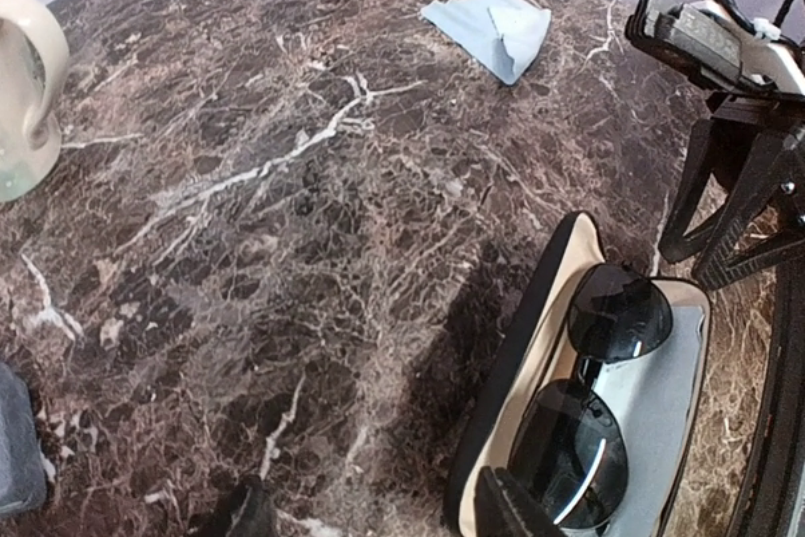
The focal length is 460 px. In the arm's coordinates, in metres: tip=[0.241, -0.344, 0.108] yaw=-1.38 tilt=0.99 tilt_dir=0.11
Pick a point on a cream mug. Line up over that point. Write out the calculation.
Cream mug: pixel (4, 127)
Where the gripper would land: (349, 501)
Offset right in the image ~ -0.199 m
Offset up in the image ~ 0.159 m
Image right, in the arm's axes = (cos(yaw), sin(yaw)) = (cos(-1.38), sin(-1.38)) = (0.190, -0.982)
Image up, in the arm's axes = (-sin(yaw), cos(yaw)) = (0.982, 0.190)
Move = offset right * image right + offset up * image up = -0.199 * (0.190, -0.982) + 0.159 * (0.982, 0.190) = (0.118, 0.226) m
Target = tip + move = (0.241, -0.344) + (0.118, 0.226) = (0.359, -0.118) m
Length of the move = sqrt(0.118**2 + 0.226**2) = 0.255 m
Already lined up (within 0.02 m)? 0.255 >= 0.02, so no
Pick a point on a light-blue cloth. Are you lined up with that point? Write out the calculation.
Light-blue cloth: pixel (503, 30)
Where the gripper would land: (349, 501)
Offset right in the image ~ 0.128 m
Offset up in the image ~ 0.347 m
Image right, in the arm's axes = (cos(yaw), sin(yaw)) = (cos(-1.38), sin(-1.38)) = (0.190, -0.982)
Image up, in the arm's axes = (-sin(yaw), cos(yaw)) = (0.982, 0.190)
Move = offset right * image right + offset up * image up = 0.128 * (0.190, -0.982) + 0.347 * (0.982, 0.190) = (0.365, -0.060) m
Target = tip + move = (0.241, -0.344) + (0.365, -0.060) = (0.606, -0.404) m
Length of the move = sqrt(0.365**2 + (-0.060)**2) = 0.370 m
Lined up (within 0.02 m)? 0.370 >= 0.02, so no
